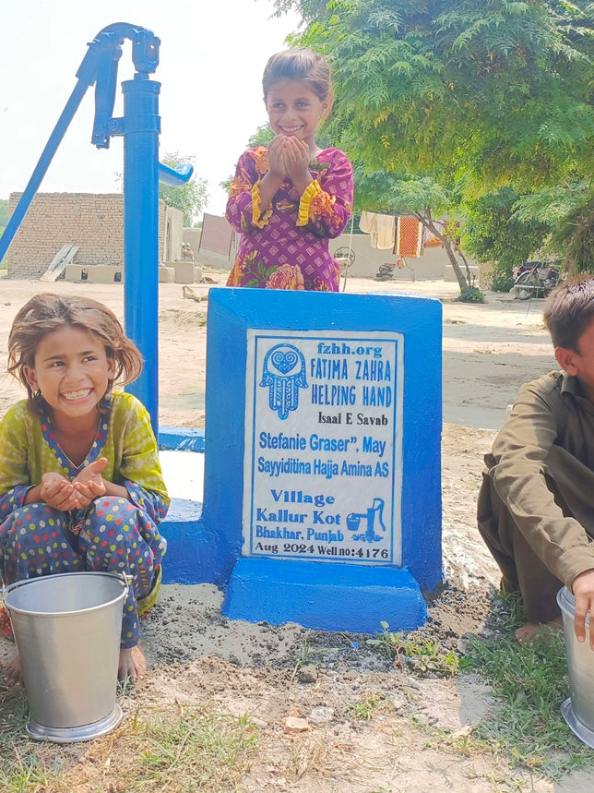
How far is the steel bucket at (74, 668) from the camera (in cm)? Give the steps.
Endpoints: (65, 574), (65, 742)
True size ≈ 37.4 cm
Apparent size = 742 - 574 = 168 px
Focal length ≈ 760 px
Depth = focal length * true size / apparent size = 760 * 37.4 / 168 = 169.2 cm
